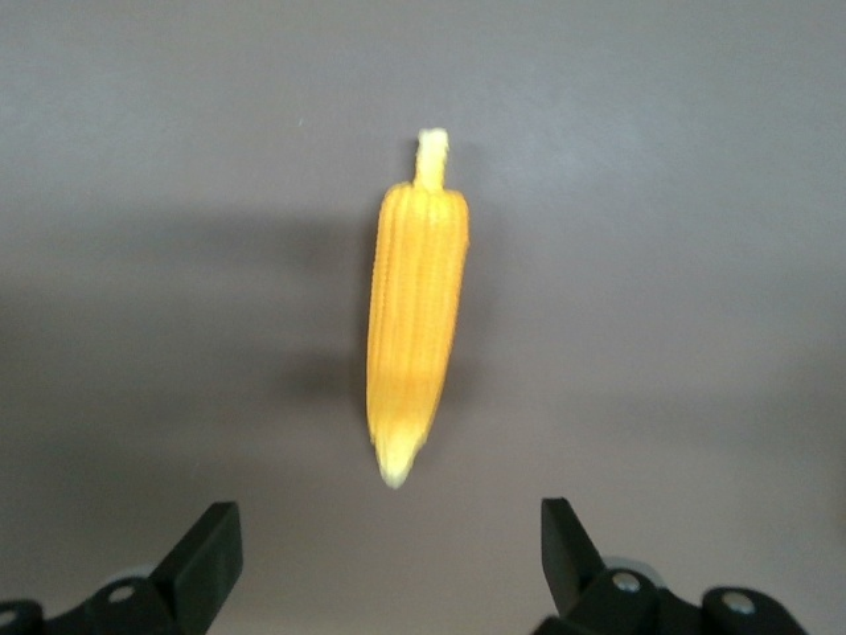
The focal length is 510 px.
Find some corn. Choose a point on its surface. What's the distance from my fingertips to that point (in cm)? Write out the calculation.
Where the fingertips would meet: pixel (392, 506), depth ≈ 16.4 cm
Corn: pixel (424, 218), depth ≈ 25.2 cm
Forward = object depth − fingertip depth = 25.2 − 16.4 = 8.8 cm
Right of the fingertips ≈ 1.0 cm
Down from the fingertips ≈ -10.9 cm
Straight-line distance = √(forward² + right² + down²) = √(8.8² + 1.0² + (-10.9)²) = 14.0 cm
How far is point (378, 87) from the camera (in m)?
0.278
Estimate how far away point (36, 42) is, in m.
0.278
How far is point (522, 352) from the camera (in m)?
0.313
